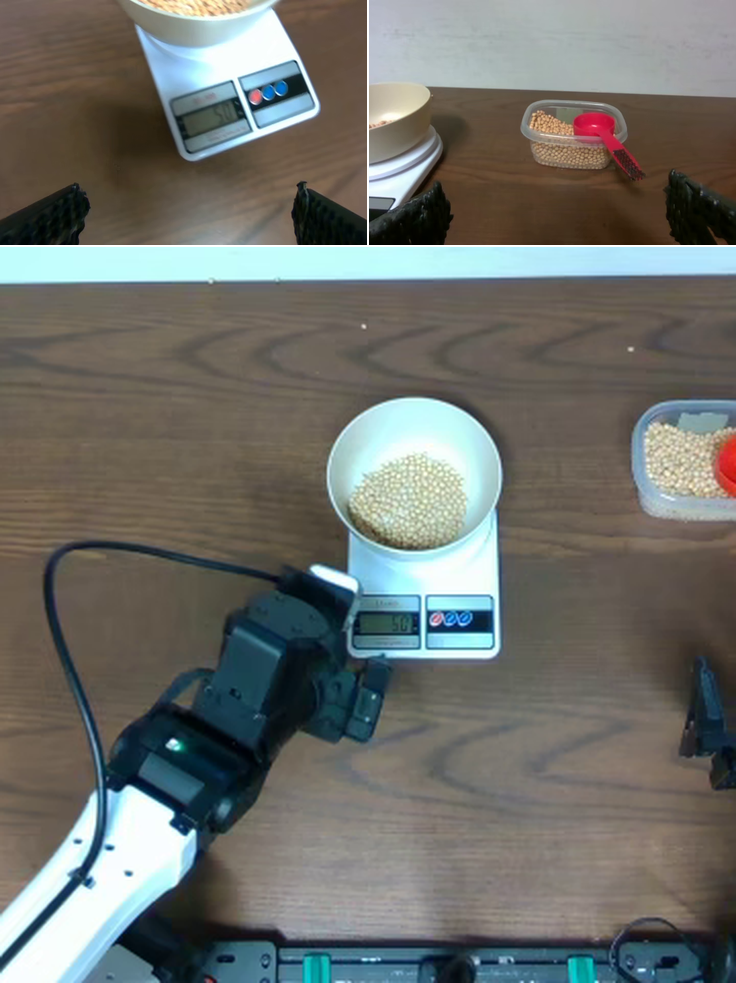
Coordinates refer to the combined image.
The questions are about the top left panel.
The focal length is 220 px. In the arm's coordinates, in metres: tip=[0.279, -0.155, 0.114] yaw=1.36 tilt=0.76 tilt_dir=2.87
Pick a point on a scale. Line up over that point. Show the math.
Scale: pixel (227, 102)
Where the gripper would land: (184, 196)
Error right in the picture ≈ 0.041 m
Error up in the picture ≈ 0.089 m
Picture right, in the arm's axes = (cos(yaw), sin(yaw)) = (cos(1.36), sin(1.36)) = (0.209, 0.978)
Picture up, in the arm's axes = (-sin(yaw), cos(yaw)) = (-0.978, 0.209)
Move = error right * picture right + error up * picture up = 0.041 * (0.209, 0.978) + 0.089 * (-0.978, 0.209) = (-0.078, 0.059) m
Target = tip + move = (0.279, -0.155) + (-0.078, 0.059) = (0.201, -0.096) m
Distance to move = sqrt((-0.078)^2 + 0.059^2) = 0.098 m
Lined up already (within 0.02 m)? 0.098 >= 0.02, so no
